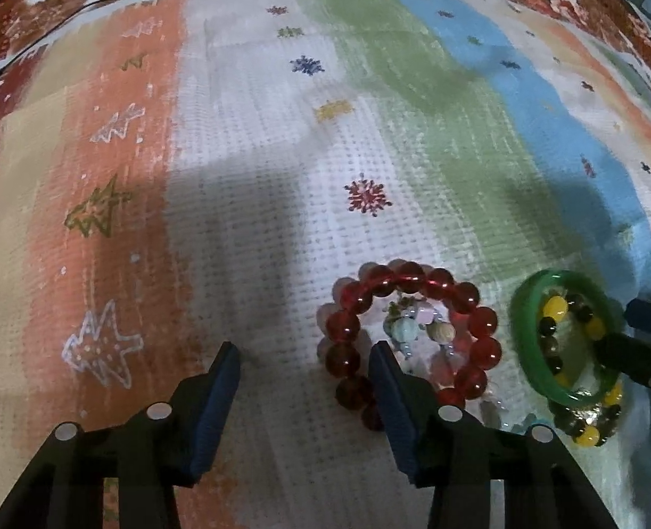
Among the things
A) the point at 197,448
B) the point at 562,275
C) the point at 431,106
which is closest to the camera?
the point at 197,448

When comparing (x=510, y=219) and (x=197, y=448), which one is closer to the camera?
(x=197, y=448)

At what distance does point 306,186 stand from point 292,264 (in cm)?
4.0

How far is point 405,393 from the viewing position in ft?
0.28

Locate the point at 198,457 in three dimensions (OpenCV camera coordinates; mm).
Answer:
(-30, 46, 64)

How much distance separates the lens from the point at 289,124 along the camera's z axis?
167mm

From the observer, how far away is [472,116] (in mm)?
189

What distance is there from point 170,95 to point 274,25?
4.65 inches

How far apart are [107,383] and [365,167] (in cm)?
15.6

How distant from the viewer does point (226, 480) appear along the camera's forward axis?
0.319ft

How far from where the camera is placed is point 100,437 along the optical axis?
2.42 inches

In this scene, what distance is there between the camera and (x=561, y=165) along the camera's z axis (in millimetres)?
183

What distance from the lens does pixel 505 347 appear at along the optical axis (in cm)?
12.9

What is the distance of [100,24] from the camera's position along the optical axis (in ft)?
0.74

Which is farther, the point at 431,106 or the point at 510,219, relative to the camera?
the point at 431,106

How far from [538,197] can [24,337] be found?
295mm

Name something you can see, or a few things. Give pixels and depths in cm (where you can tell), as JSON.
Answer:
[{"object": "striped cloth", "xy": [245, 159], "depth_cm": 15.4}, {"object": "red bead bracelet", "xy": [410, 340]}]

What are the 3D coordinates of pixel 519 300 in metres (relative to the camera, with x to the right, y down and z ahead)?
(0.095, 0.017, 0.139)
